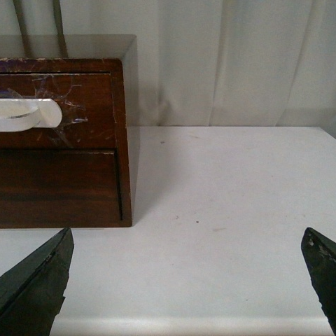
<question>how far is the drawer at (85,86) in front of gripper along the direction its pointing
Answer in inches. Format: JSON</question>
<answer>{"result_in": 7.9}</answer>
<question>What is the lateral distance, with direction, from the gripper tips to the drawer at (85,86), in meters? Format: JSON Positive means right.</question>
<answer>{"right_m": -0.080}</answer>
